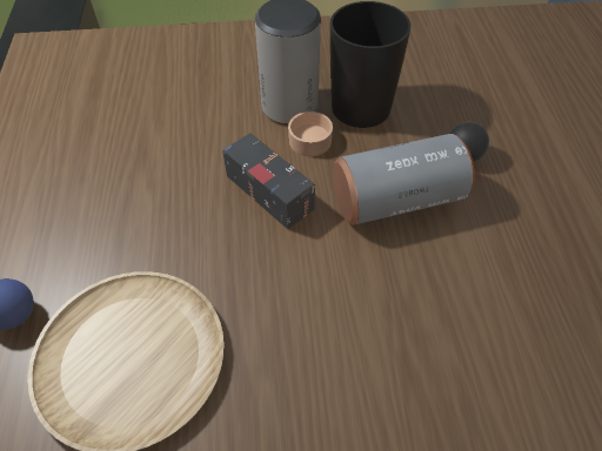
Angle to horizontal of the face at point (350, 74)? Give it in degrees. 87
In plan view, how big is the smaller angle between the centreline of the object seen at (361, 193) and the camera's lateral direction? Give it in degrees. 16
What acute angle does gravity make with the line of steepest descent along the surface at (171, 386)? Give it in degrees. 90
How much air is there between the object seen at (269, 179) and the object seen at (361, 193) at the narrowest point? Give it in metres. 0.024
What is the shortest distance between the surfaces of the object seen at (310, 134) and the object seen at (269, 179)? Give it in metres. 0.040
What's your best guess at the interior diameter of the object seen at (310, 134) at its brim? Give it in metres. 0.043
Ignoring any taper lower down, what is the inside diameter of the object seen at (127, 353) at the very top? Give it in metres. 0.150
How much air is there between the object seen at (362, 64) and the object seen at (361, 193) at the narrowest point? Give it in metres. 0.073
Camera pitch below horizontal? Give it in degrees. 53
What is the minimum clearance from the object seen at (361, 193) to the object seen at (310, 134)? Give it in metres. 0.050
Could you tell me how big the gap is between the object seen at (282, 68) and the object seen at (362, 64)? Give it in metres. 0.010
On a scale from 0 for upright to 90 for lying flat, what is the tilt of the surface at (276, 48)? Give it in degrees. 0
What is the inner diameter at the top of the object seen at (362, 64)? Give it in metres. 0.076
